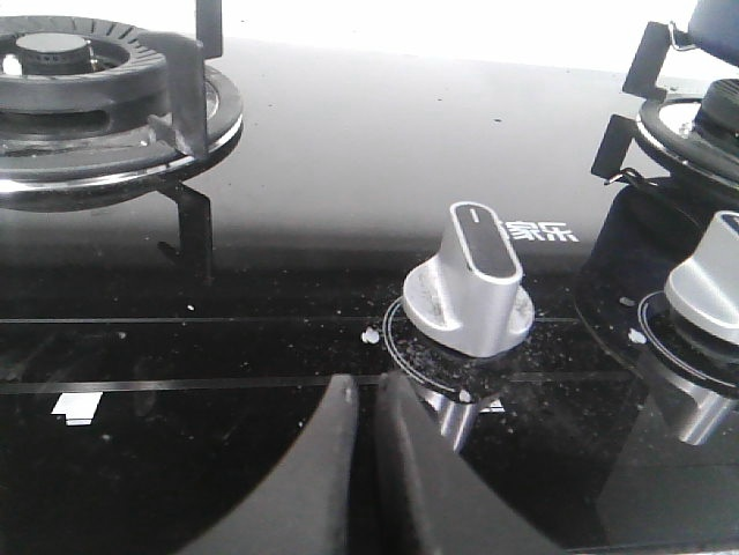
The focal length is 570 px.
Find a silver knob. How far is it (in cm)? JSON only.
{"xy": [465, 300], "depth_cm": 16.2}
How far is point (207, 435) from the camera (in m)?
0.15
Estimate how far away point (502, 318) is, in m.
0.16
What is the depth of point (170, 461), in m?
0.14
